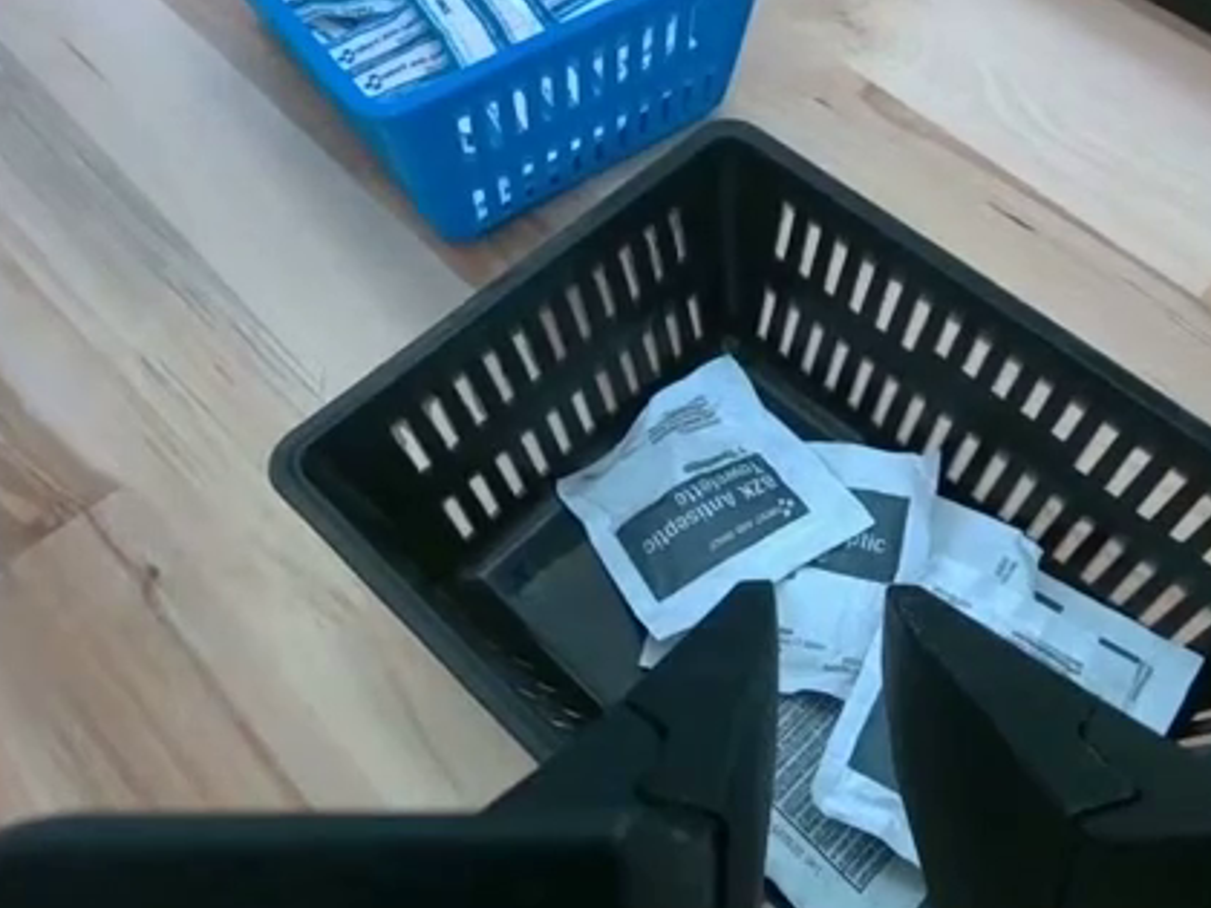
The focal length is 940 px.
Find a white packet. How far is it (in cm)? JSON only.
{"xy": [713, 508], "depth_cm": 19.2}
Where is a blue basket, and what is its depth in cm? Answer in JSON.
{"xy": [531, 119], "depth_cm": 21.4}
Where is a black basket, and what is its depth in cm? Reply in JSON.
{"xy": [736, 257], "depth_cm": 20.4}
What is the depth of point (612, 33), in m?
0.21
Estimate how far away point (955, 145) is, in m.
0.26
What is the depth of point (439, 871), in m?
0.04
